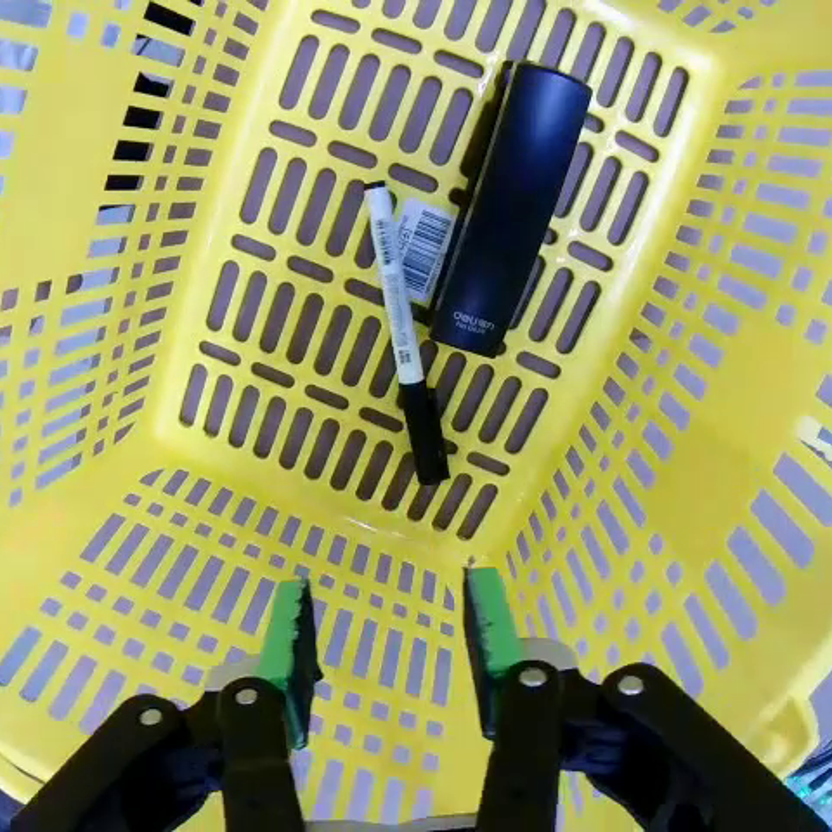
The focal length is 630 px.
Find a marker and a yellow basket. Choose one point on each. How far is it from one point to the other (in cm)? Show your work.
Marker: pixel (422, 415), depth: about 27.5 cm
Yellow basket: pixel (97, 411), depth: about 25.3 cm
Offset across the image: about 13.9 cm
Depth offset = 27.5 - 25.3 = 2.2 cm
Total distance = sqrt(offset across the image^2 + depth offset^2) = sqrt(13.9^2 + 2.2^2) = 14.1 cm
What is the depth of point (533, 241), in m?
0.206
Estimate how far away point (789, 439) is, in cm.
13.7
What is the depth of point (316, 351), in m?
0.284
